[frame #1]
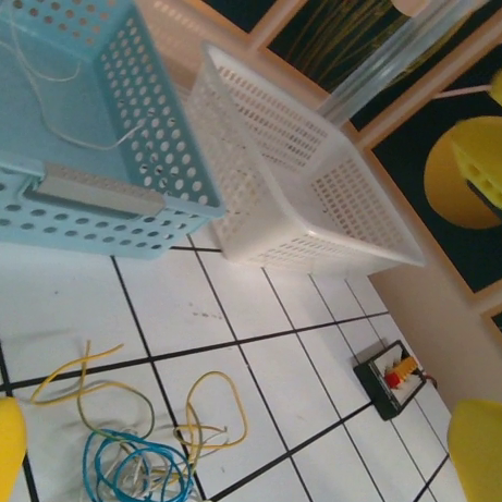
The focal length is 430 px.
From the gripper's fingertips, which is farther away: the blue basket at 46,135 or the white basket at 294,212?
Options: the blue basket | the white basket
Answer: the blue basket
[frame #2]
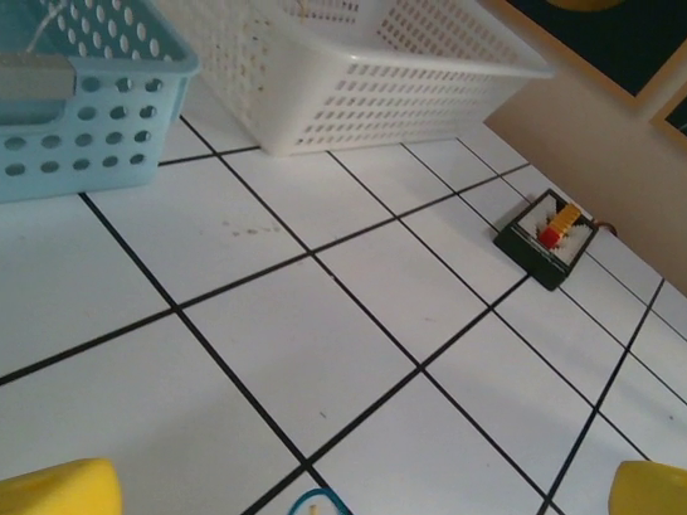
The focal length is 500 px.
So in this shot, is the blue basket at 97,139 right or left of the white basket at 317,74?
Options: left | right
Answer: left
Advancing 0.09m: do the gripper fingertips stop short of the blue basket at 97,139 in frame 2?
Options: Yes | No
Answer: Yes
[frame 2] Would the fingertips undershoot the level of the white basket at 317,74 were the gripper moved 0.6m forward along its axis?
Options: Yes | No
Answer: No
